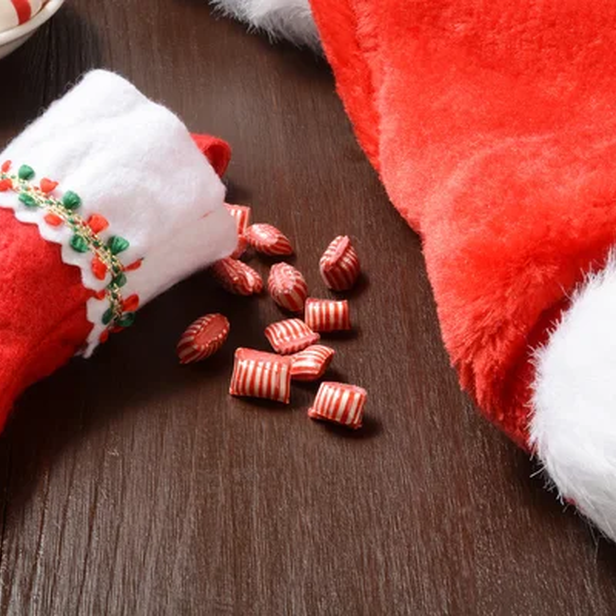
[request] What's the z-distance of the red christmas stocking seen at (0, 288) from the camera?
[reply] 0.439 m
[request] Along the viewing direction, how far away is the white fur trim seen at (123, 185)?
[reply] 0.456 m
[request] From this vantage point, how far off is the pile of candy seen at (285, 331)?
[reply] 0.474 m
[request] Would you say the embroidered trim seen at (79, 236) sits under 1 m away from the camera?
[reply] Yes
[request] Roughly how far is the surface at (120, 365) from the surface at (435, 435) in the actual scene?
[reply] 0.100 m
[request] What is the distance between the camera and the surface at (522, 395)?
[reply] 0.416 m
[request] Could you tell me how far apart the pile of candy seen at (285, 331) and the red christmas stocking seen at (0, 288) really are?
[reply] 0.094 m
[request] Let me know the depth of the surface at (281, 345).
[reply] 0.472 m
